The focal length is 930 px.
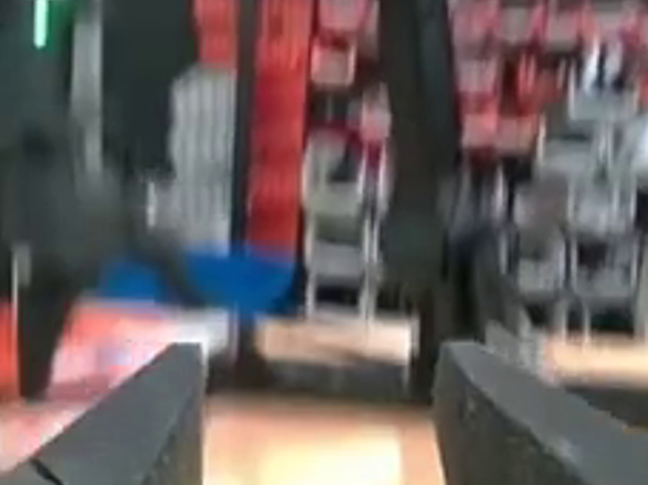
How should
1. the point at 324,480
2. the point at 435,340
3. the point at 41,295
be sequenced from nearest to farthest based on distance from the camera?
the point at 41,295, the point at 324,480, the point at 435,340

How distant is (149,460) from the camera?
7.3cm

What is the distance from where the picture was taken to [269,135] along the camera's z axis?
103.81 inches

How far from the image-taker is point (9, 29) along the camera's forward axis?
1.362 ft

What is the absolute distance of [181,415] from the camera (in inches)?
3.27

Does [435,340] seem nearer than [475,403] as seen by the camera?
No

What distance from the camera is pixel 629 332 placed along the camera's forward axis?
2360 millimetres

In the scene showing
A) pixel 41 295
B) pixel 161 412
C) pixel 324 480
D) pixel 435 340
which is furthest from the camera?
pixel 435 340

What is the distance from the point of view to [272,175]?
2659 millimetres

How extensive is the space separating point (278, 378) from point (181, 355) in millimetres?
619

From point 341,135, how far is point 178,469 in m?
2.35

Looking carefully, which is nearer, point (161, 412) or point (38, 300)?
point (161, 412)

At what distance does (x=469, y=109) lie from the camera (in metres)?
2.23

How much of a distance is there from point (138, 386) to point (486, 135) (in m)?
2.20

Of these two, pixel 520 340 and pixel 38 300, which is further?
pixel 520 340

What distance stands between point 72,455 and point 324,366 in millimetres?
675

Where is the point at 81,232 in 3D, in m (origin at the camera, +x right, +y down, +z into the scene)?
(-0.113, -0.005, 0.417)

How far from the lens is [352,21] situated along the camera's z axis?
2.39 meters

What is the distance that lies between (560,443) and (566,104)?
7.324 feet

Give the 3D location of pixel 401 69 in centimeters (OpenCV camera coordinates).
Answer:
(5.0, -11.6, 62.2)

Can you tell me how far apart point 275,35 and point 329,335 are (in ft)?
6.05

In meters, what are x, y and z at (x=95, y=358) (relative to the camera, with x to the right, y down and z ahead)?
(-0.164, 0.082, 0.644)

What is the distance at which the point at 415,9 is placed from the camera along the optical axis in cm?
59.7
